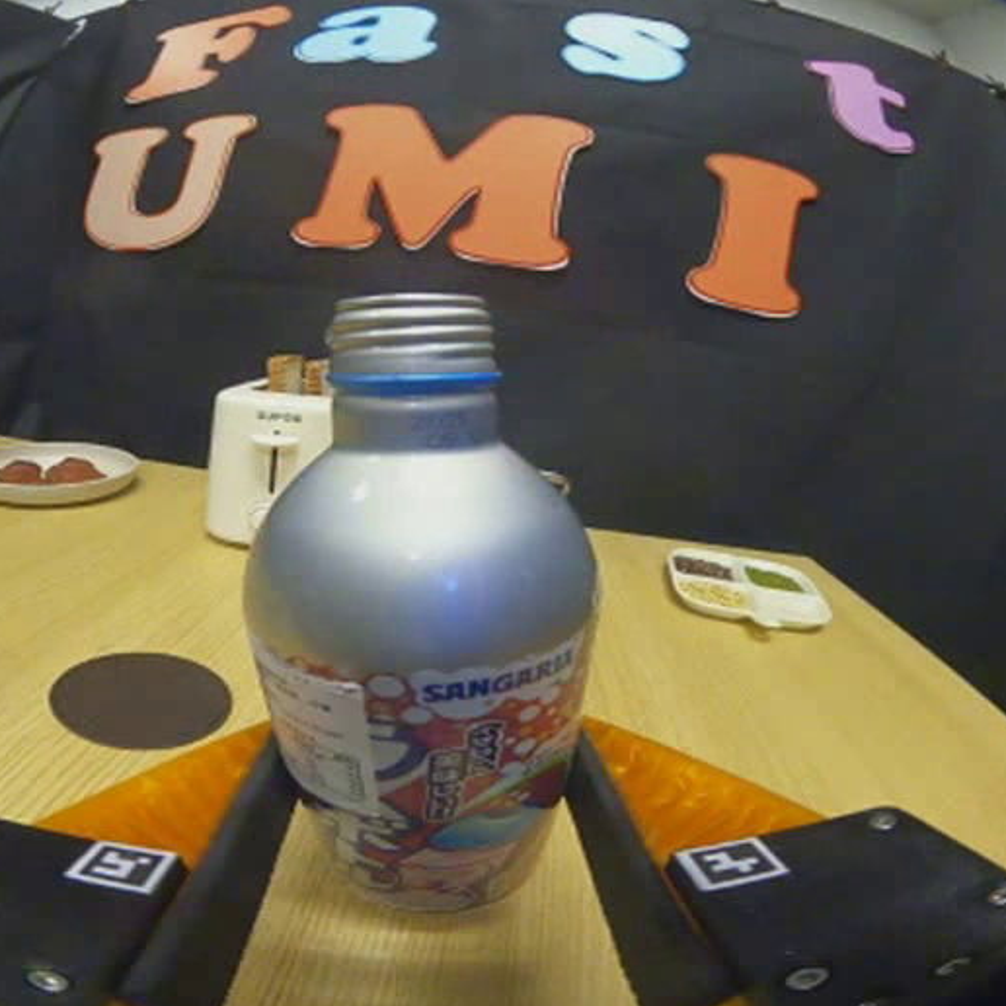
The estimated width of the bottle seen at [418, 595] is 6.0 centimetres.
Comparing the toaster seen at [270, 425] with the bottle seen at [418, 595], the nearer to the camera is the bottle.
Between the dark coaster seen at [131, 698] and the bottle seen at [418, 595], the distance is 29.4 centimetres.
